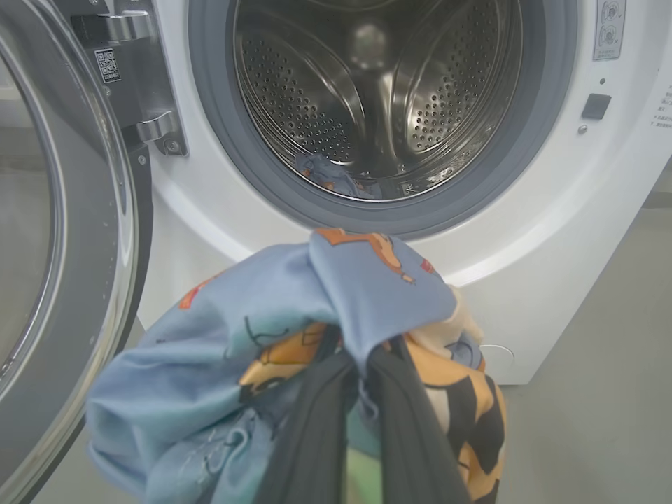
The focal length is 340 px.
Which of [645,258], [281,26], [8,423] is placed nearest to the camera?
[8,423]

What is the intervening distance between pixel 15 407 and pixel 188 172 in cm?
21.9

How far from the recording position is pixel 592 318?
67.8cm

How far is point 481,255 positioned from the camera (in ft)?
1.28

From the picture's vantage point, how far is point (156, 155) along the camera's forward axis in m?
0.33

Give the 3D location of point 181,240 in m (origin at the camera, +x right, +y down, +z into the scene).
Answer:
(-0.157, -0.012, 0.367)

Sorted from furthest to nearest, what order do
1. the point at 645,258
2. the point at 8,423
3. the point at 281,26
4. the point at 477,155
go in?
the point at 645,258
the point at 281,26
the point at 477,155
the point at 8,423

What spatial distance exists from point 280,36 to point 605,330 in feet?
2.67

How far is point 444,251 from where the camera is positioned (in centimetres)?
39.4

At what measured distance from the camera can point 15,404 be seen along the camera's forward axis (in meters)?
0.20

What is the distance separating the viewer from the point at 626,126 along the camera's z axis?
28.4 centimetres

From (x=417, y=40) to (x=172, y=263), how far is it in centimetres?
47.6

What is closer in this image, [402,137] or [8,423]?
[8,423]

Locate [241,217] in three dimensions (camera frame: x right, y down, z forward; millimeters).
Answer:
(-98, -36, 371)

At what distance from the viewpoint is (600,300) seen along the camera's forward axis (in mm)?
718

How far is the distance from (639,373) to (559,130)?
554 millimetres

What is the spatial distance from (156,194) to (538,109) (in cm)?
36.2

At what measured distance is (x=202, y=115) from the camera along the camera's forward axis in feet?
1.01

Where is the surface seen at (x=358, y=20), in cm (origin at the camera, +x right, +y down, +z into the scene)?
(3.3, -34.8, 50.4)

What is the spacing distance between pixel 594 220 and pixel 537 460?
13.97 inches

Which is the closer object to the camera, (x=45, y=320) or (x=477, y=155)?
(x=45, y=320)

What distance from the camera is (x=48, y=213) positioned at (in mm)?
217

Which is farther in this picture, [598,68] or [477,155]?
[477,155]
